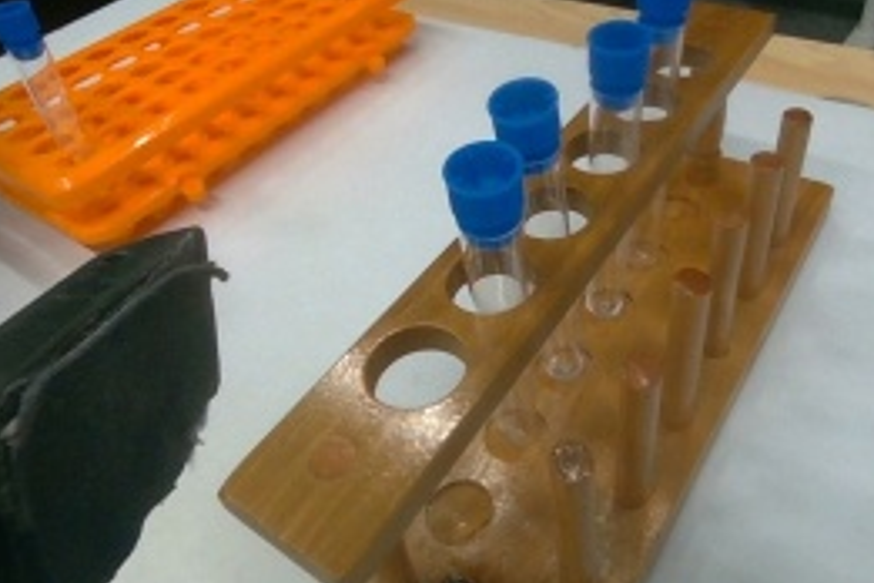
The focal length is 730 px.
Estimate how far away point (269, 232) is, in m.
0.342
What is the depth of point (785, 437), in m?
0.230
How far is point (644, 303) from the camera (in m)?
0.260
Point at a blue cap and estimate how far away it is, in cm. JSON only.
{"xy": [487, 162], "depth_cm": 15.2}
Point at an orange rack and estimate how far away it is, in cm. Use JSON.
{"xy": [189, 88], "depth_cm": 36.7}
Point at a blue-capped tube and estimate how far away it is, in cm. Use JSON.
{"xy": [11, 21], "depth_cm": 27.6}
